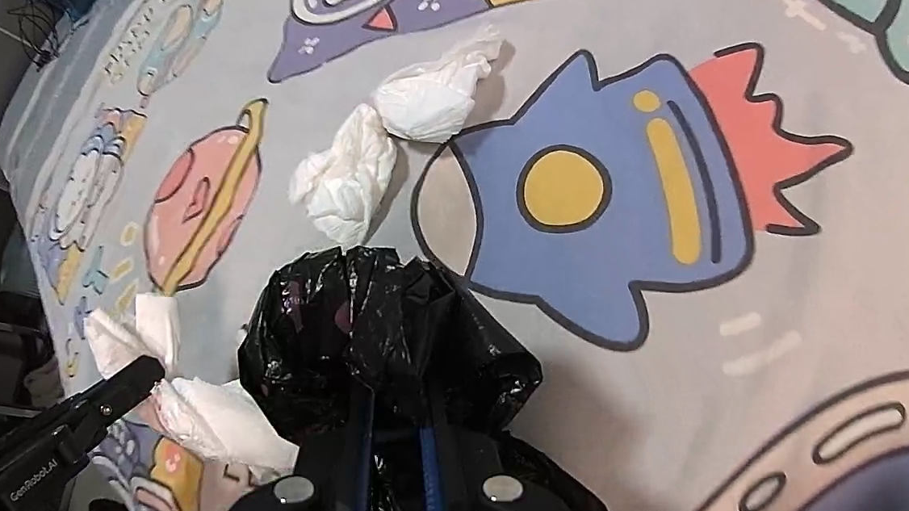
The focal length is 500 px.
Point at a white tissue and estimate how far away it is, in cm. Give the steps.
Location: (341, 184)
Opposite edges: (312, 221), (391, 142)
Size in the image = sqrt((391 - 312)^2 + (221 - 142)^2) = 112 px
True size ≈ 6.2 cm
Distance = focal length * true size / size in the image = 500 * 6.2 / 112 = 27.7 cm
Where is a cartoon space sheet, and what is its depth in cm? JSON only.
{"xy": [722, 180], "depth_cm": 17.3}
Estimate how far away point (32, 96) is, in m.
1.141
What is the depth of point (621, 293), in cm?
18.6
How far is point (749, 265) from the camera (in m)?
0.158
